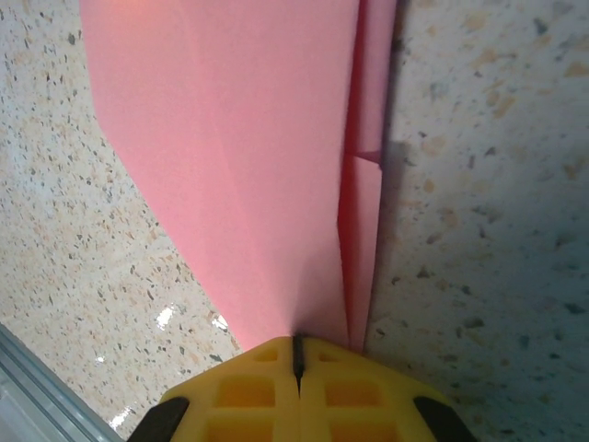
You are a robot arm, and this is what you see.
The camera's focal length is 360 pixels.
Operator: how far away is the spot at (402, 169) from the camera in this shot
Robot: Around 6.6cm.
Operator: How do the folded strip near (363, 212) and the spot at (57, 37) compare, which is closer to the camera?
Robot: The folded strip near (363, 212) sits closer.
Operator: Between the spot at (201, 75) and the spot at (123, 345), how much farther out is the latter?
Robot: 7.1cm, approximately.
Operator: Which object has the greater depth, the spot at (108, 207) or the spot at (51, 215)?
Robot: It would be the spot at (51, 215).
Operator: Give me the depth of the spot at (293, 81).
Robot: Roughly 7.0cm.
